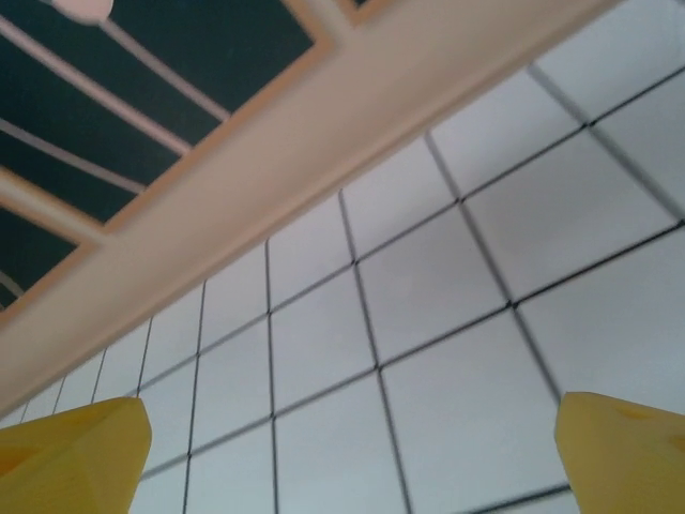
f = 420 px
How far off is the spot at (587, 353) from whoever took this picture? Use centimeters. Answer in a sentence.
From the viewpoint of this photo, the spot at (587, 353) is 22.3 cm away.

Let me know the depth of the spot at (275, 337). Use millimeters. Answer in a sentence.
The depth of the spot at (275, 337) is 377 mm.

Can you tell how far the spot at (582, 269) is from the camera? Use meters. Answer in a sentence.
The spot at (582, 269) has a depth from the camera of 0.246 m.

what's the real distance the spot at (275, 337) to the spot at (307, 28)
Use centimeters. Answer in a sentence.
The direct distance between the spot at (275, 337) and the spot at (307, 28) works out to 26.5 cm.

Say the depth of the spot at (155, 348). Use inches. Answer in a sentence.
The z-distance from the camera to the spot at (155, 348) is 19.4 in.

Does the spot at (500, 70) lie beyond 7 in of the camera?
yes

